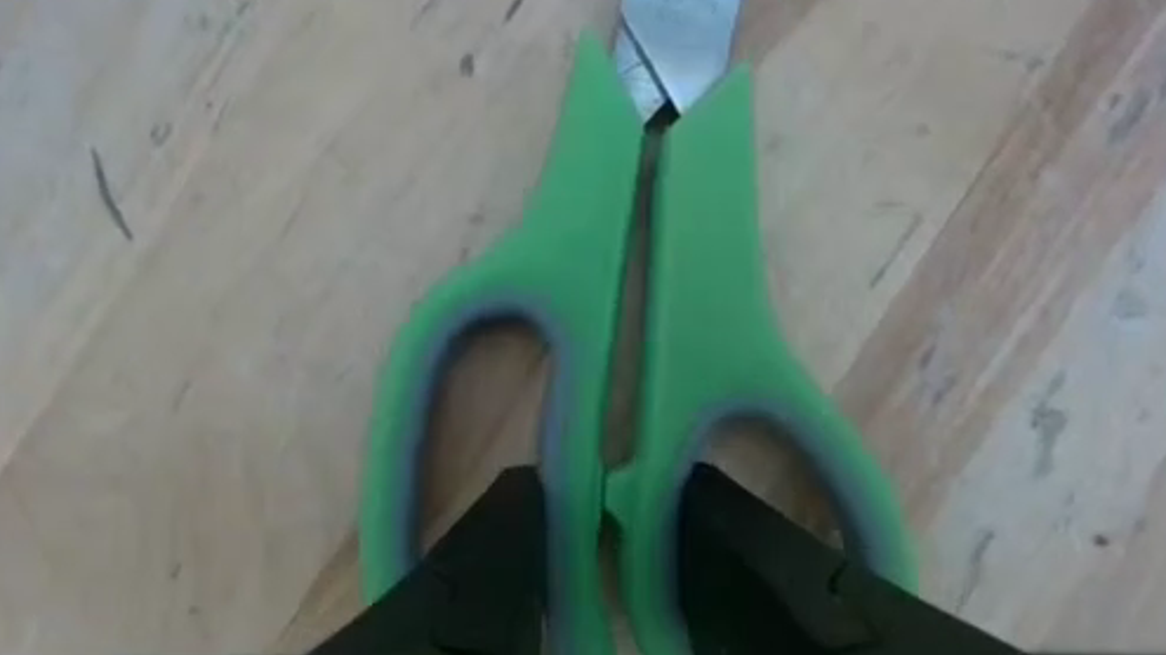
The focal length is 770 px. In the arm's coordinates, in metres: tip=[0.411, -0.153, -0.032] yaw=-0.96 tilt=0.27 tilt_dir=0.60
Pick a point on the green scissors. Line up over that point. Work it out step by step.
Green scissors: pixel (724, 373)
Spot straight below the gripper: (599, 493)
Error right in the picture ≈ 0.015 m
Error up in the picture ≈ 0.018 m
Picture right, in the arm's axes = (cos(yaw), sin(yaw)) = (cos(-0.96), sin(-0.96)) = (0.574, -0.819)
Picture up, in the arm's axes = (-sin(yaw), cos(yaw)) = (0.819, 0.574)
Move = error right × picture right + error up × picture up = 0.015 × (0.574, -0.819) + 0.018 × (0.819, 0.574) = (0.023, -0.002) m
Goal = tip + move = (0.411, -0.153) + (0.023, -0.002) = (0.434, -0.155) m
Length of the move = √(0.023² + (-0.002)²) = 0.023 m
Lined up before the move (within 0.02 m)? 0.023 ≥ 0.02, so no
